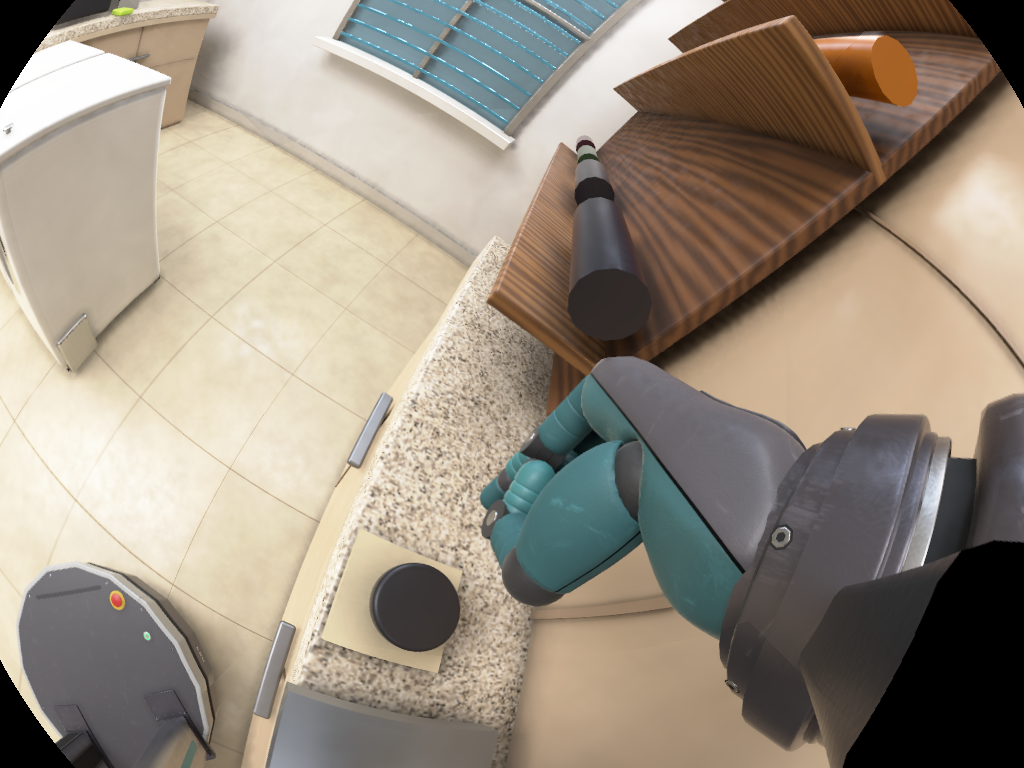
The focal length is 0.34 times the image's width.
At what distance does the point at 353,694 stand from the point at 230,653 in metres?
0.96

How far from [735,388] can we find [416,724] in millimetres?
402

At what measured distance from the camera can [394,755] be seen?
146mm

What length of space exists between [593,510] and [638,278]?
0.889 feet

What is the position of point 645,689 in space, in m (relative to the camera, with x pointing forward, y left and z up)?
(0.184, -0.103, -0.236)

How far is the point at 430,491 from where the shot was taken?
0.34 metres

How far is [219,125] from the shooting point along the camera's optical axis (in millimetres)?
1406

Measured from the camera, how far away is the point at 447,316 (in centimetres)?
52.1

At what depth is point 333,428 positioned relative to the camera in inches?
47.07

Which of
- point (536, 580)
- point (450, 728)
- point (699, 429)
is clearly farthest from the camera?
point (450, 728)

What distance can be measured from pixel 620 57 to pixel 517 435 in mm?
1980

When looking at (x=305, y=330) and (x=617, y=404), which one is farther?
(x=305, y=330)

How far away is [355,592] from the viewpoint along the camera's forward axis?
233 mm

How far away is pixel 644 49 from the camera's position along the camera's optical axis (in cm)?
112.4

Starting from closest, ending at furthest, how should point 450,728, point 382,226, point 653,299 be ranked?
point 450,728 → point 653,299 → point 382,226

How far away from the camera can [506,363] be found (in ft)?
1.72

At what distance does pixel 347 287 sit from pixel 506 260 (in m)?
1.44

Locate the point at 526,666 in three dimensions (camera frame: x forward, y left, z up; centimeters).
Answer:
(28.9, -1.5, -30.1)

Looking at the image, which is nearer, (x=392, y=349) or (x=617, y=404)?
(x=617, y=404)

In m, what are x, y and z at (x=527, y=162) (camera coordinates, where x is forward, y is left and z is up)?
(1.731, -0.089, 1.267)

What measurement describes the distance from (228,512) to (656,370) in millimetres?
1243

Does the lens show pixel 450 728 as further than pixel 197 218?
No

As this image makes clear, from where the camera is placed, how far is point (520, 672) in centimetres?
28.3
